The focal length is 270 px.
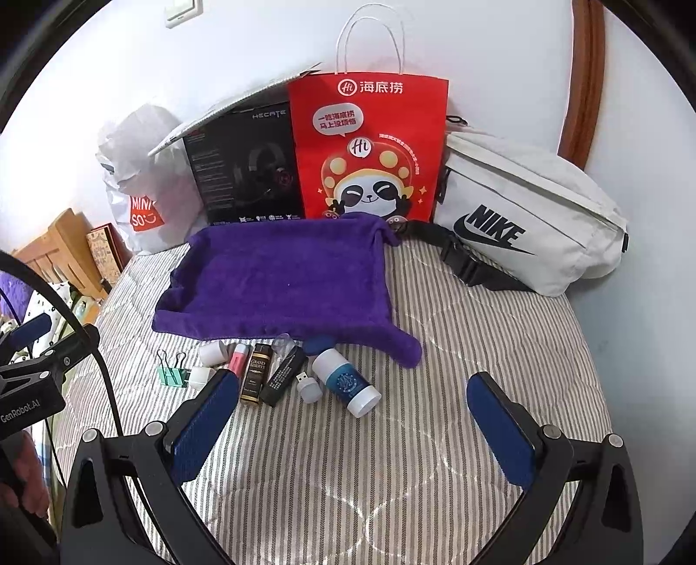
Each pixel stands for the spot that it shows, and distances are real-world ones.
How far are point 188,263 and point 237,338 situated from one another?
0.590 feet

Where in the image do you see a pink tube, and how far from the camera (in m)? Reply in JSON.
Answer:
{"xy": [239, 360], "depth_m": 0.301}

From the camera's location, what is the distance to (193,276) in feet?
1.303

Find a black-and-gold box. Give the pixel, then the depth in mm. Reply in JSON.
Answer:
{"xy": [256, 379], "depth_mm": 286}

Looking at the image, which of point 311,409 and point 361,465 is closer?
point 361,465

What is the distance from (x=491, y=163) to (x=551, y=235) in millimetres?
134

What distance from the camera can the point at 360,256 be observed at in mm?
421

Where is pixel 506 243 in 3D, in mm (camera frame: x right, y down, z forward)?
(234, -80, 357)

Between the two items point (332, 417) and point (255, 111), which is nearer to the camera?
point (332, 417)

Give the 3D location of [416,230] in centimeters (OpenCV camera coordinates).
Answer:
(10.8, -11.1, 44.0)

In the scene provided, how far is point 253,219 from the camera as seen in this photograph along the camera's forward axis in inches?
19.20

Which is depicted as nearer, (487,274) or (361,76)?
(361,76)

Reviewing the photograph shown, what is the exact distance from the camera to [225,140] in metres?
0.359

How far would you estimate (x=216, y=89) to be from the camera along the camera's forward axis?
1.192 feet

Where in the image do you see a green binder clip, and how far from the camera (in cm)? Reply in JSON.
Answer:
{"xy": [171, 373], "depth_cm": 28.1}

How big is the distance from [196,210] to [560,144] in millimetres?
793

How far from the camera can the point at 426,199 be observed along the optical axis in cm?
42.7

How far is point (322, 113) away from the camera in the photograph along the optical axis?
1.055 feet

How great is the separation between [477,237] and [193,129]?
18.33 inches

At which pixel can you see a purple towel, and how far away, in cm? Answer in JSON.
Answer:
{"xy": [282, 278], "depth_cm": 39.6}

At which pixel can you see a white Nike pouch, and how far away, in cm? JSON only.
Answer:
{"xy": [522, 217], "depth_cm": 32.0}

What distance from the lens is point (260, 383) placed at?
284 millimetres

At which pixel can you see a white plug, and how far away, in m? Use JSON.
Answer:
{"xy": [201, 376], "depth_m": 0.271}
